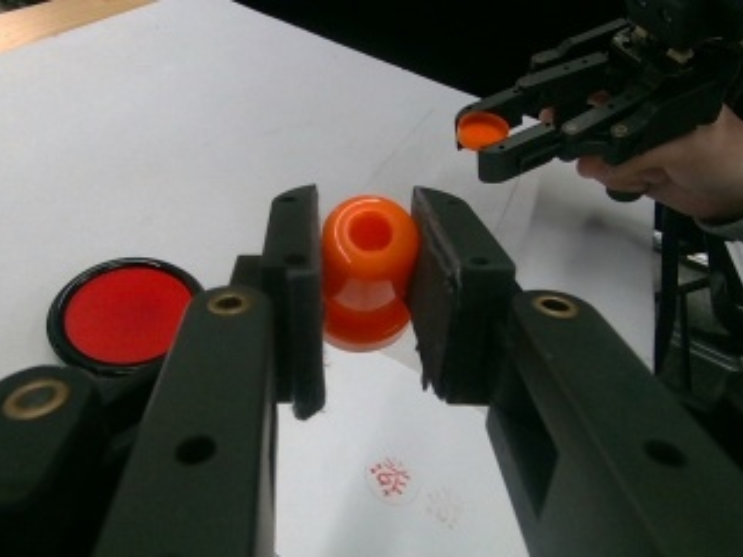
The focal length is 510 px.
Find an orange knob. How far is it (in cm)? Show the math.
Location: (368, 226)
Edges: (370, 196), (370, 349)
Span in pixels = 349 - 196 = 153 px
Actual span ≈ 3.2 cm
Depth = focal length · actual span / span in pixels = 510 · 3.2 / 153 = 10.7 cm
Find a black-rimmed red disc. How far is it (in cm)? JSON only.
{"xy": [119, 307], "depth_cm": 22.5}
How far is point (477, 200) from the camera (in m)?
0.360
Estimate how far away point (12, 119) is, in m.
0.324
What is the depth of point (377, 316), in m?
0.104
